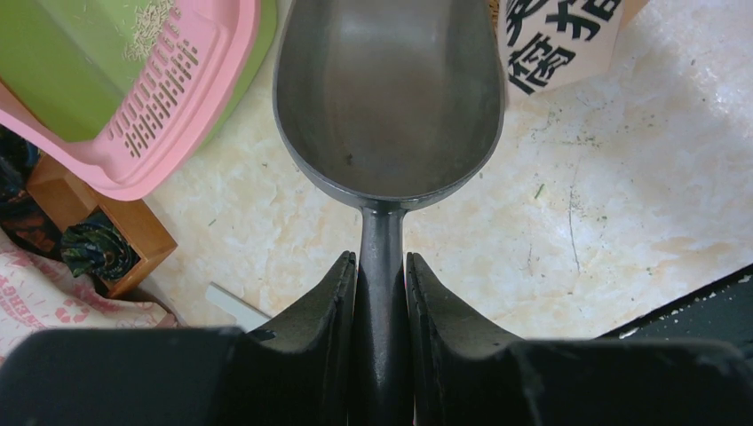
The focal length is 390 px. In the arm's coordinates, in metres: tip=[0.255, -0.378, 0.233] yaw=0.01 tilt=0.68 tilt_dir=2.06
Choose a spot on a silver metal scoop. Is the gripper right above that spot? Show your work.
Silver metal scoop: pixel (391, 99)
Going straight down, the gripper lands at: (467, 173)
Offset right in the picture ≈ -0.004 m
Offset up in the picture ≈ 0.061 m
Picture right, in the arm's axes = (cos(yaw), sin(yaw)) = (cos(0.01), sin(0.01)) = (1.000, 0.010)
Picture up, in the arm's axes = (-sin(yaw), cos(yaw)) = (-0.010, 1.000)
Move = offset right × picture right + offset up × picture up = -0.004 × (1.000, 0.010) + 0.061 × (-0.010, 1.000) = (-0.005, 0.061) m
New position = tip + move = (0.255, -0.378) + (-0.005, 0.061) = (0.250, -0.317) m
Distance to move = √((-0.005)² + 0.061²) = 0.061 m
Lined up (within 0.02 m)? 0.061 ≥ 0.02, so no
